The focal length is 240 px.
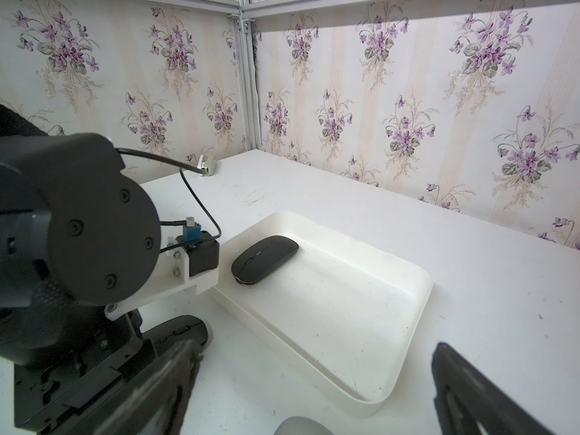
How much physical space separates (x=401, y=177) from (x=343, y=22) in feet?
1.247

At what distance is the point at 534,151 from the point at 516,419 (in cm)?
57.1

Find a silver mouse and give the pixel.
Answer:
(302,425)

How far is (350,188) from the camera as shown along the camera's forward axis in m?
0.629

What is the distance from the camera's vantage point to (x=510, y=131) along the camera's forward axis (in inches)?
17.37

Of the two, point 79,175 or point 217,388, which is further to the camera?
point 217,388

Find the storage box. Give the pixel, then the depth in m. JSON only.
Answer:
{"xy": [332, 313], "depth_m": 0.309}

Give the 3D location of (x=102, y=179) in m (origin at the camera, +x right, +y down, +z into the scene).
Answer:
(-0.086, -0.017, 0.119)

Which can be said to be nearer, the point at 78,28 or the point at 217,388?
the point at 217,388

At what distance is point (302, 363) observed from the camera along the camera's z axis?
250 mm

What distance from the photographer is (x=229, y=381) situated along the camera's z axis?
0.250m

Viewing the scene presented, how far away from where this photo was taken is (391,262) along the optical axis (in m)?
0.348

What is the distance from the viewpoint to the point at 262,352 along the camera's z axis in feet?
0.894

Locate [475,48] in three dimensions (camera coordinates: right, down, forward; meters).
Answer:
(0.349, -0.296, 0.434)

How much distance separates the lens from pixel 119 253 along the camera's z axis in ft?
0.409

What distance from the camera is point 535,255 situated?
1.275 ft

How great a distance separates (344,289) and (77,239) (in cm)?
29.8

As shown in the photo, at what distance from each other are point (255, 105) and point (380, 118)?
0.460 meters

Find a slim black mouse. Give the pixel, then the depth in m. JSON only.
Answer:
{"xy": [265, 258], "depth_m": 0.369}
